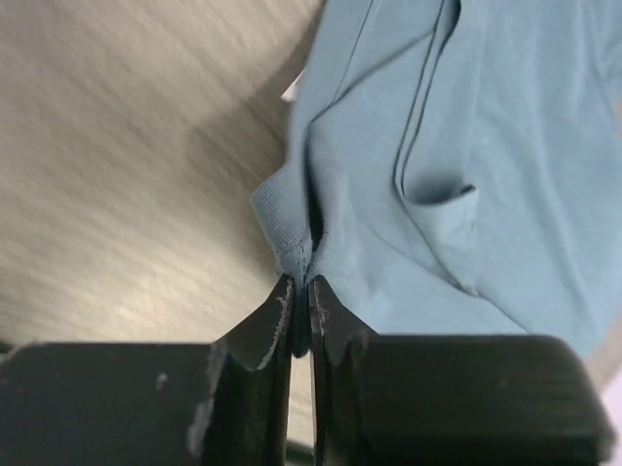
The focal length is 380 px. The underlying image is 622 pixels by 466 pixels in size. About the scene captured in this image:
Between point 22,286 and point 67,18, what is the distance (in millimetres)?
117

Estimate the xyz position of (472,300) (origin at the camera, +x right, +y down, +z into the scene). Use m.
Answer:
(0.140, 0.057, 0.330)

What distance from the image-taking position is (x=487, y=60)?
10.00 inches

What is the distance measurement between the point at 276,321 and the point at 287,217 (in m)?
0.083

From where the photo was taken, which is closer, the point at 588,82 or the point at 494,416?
the point at 494,416

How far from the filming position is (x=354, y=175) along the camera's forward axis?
0.758 feet

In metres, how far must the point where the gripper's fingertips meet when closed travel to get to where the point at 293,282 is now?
0.015

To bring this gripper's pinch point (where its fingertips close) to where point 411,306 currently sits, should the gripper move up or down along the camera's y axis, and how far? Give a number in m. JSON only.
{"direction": "down", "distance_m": 0.038}

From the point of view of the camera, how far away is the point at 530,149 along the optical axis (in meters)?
0.305

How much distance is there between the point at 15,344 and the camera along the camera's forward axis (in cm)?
17.9

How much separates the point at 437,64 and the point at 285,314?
0.200m

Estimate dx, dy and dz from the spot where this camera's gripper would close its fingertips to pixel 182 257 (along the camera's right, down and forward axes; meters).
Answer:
(-0.066, -0.006, 0.054)

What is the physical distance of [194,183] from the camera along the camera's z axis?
19.2cm

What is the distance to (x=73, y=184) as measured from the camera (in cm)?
16.7

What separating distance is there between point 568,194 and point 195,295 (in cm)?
34.8

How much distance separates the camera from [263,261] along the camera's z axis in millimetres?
229

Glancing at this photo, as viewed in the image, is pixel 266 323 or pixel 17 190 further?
pixel 17 190

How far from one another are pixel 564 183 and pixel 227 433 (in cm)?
40.0

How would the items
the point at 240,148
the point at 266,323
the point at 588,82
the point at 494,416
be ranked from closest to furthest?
the point at 494,416, the point at 266,323, the point at 240,148, the point at 588,82

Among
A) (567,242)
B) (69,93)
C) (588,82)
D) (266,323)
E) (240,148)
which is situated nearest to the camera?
(266,323)

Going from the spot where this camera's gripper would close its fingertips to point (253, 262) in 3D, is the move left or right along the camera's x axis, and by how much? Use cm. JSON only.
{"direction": "left", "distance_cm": 3.1}

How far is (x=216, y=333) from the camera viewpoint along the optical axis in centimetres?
23.1

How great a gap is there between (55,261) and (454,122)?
24.5 cm

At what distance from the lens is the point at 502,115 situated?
280 millimetres

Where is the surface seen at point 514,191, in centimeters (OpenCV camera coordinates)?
(17.2, -3.7, 32.2)

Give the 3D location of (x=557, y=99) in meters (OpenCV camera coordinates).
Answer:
(0.197, -0.109, 0.303)

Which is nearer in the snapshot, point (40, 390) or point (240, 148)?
point (40, 390)
